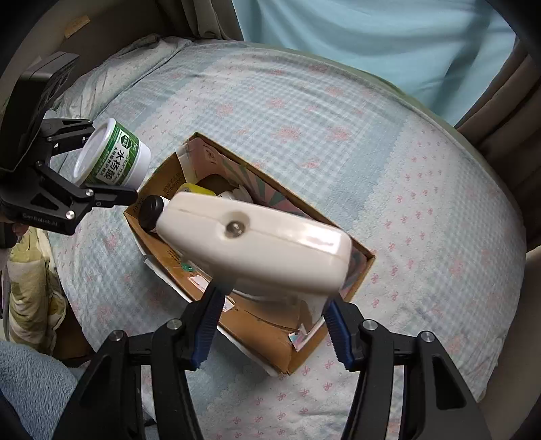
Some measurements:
The estimated depth of the spot at pixel (x=306, y=162) from the camera is 357 mm.
As the crow flies, the spot at pixel (x=308, y=112) to the spot at pixel (x=331, y=144) is 104 mm.
The camera sees the spot at pixel (x=239, y=371) at a depth of 262 mm.
In this image, the depth of the spot at pixel (x=308, y=112) is roughly 397 mm.
The z-distance from the camera to the spot at pixel (x=309, y=133) is 377 mm.
A straight line from the spot at pixel (x=133, y=153) to the spot at pixel (x=138, y=178) would be 25 mm long.
The spot at pixel (x=133, y=153) has a depth from the camera of 142 mm.
